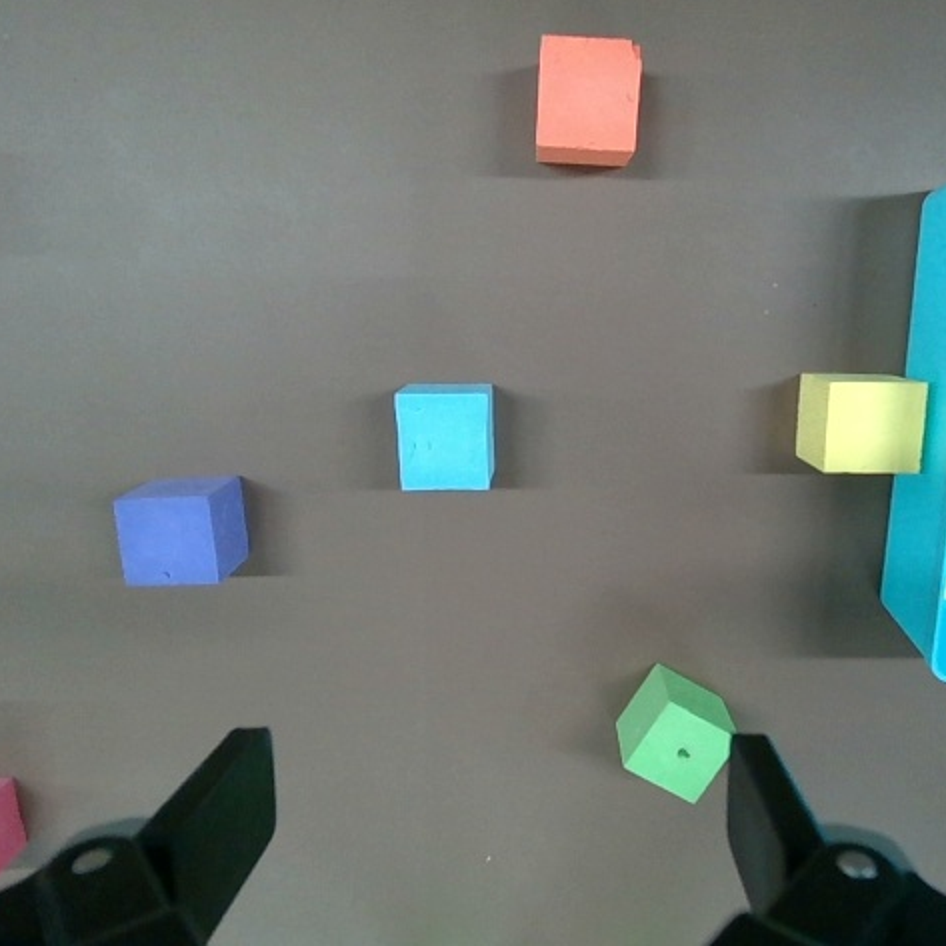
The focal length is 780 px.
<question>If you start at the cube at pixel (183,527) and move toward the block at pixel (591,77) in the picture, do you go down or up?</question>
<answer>Up</answer>
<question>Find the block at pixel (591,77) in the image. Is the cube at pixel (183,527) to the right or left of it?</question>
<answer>Left</answer>
